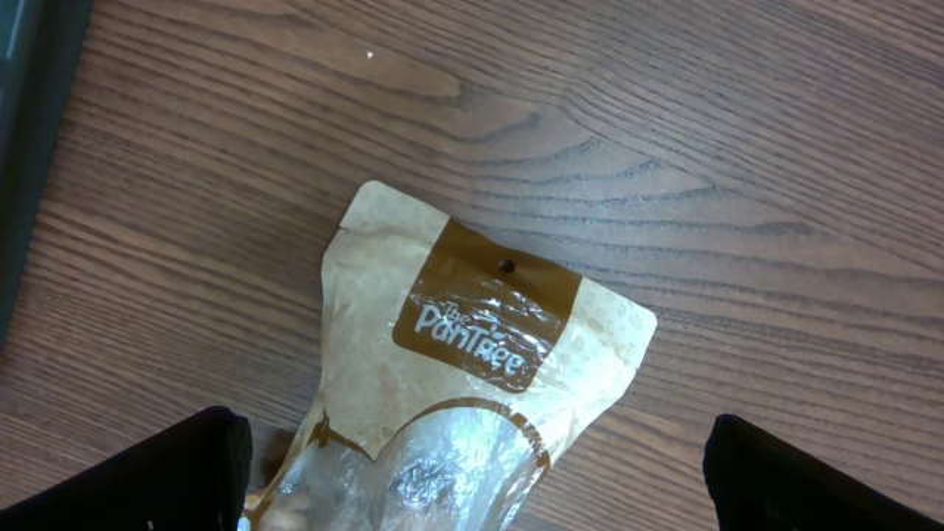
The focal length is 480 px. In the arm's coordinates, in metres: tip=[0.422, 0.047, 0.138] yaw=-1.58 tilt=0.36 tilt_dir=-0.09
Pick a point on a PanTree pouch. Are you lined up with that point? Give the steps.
PanTree pouch: pixel (483, 347)
Where the gripper would land: (464, 316)
Gap right in the image ≈ 0.008 m
Gap up in the image ≈ -0.015 m
Image right, in the arm's axes = (cos(yaw), sin(yaw)) = (cos(-1.58), sin(-1.58)) = (-0.009, -1.000)
Image up, in the arm's axes = (-sin(yaw), cos(yaw)) = (1.000, -0.009)
Move = gap right × image right + gap up × image up = 0.008 × (-0.009, -1.000) + (-0.015) × (1.000, -0.009) = (-0.015, -0.008) m
New position = tip + move = (0.422, 0.047) + (-0.015, -0.008) = (0.407, 0.039) m
Length of the move = √((-0.015)² + (-0.008)²) = 0.017 m
Lined up (within 0.02 m)? 0.017 < 0.02, so yes
